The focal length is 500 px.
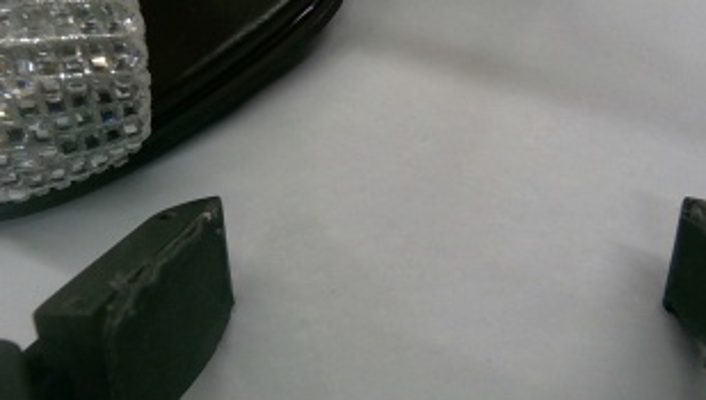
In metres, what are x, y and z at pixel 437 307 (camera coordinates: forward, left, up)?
(0.104, -0.018, -0.023)

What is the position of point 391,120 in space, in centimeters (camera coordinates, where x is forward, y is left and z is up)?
(12.5, -1.0, 2.0)

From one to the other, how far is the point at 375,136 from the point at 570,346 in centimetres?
6.5

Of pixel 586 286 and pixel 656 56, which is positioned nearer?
pixel 586 286

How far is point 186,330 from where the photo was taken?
73mm

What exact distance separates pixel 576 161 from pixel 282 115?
0.074 metres

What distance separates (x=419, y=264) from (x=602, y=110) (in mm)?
63

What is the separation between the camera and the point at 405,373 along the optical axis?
98 millimetres

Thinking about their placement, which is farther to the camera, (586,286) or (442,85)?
(442,85)

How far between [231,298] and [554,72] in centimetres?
9.9

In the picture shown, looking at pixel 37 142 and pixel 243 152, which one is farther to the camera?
pixel 243 152

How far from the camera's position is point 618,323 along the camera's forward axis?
9.8cm

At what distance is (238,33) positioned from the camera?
4.85 inches

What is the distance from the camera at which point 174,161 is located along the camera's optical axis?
12.5 centimetres

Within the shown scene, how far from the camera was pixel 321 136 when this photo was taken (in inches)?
4.91

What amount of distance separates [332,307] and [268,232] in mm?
23

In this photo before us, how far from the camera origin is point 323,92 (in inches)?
5.15

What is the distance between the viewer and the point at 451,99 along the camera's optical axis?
0.127m

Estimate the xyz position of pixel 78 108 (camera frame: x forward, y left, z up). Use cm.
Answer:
(9.7, 5.1, 1.7)

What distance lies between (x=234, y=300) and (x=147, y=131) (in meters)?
0.040

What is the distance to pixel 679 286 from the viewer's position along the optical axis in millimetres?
81
